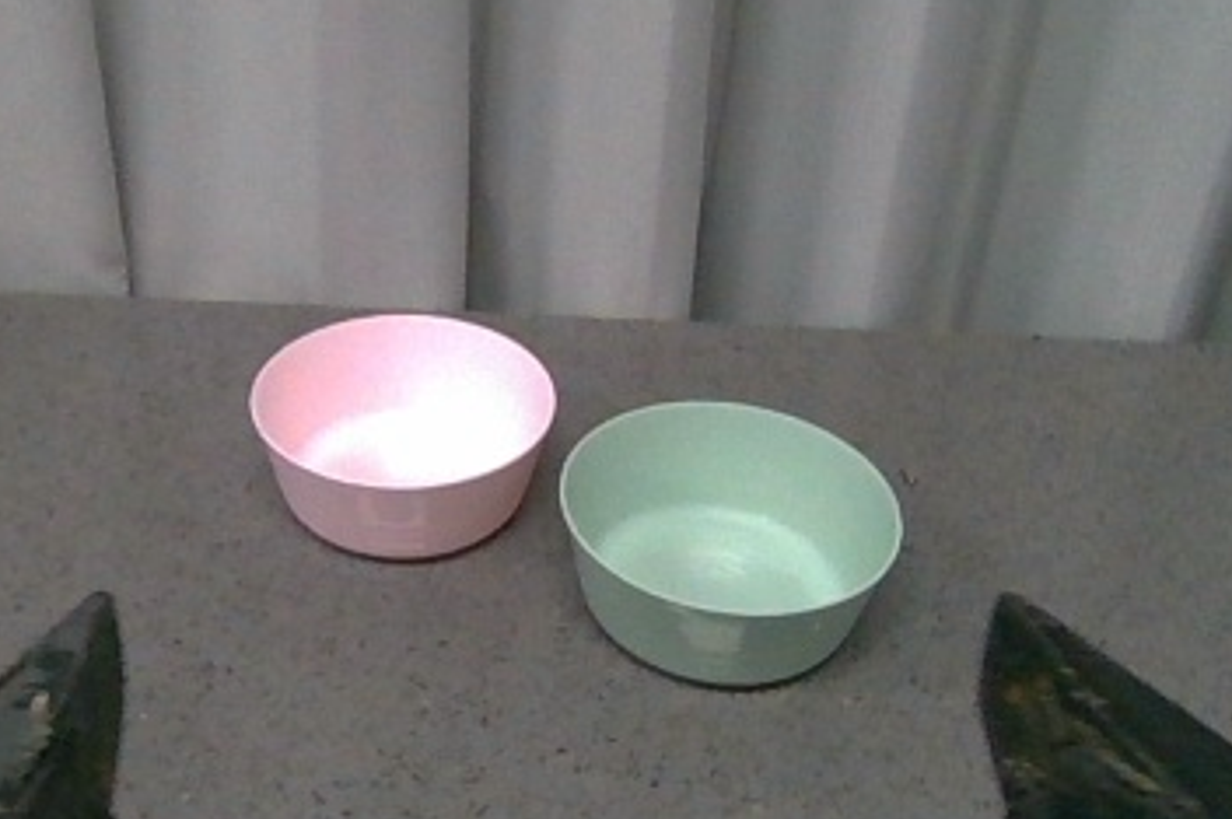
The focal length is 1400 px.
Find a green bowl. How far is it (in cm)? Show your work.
Location: (733, 526)
Edges: (575, 544), (897, 544)
Apparent size = 897 − 575 = 322 px
Physical size ≈ 11.5 cm
Distance = focal length × physical size / apparent size = 1400 × 11.5 / 322 = 50.0 cm
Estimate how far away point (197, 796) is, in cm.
43.9
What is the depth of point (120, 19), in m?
0.660
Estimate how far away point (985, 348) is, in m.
0.676
